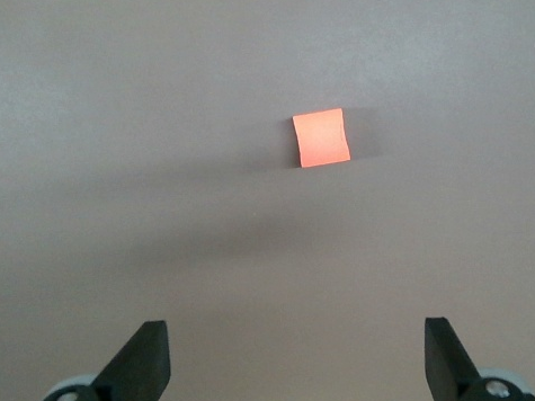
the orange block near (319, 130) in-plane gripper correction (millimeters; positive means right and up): (6, 60)
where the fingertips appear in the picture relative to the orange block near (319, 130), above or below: below
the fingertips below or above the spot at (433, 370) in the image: above
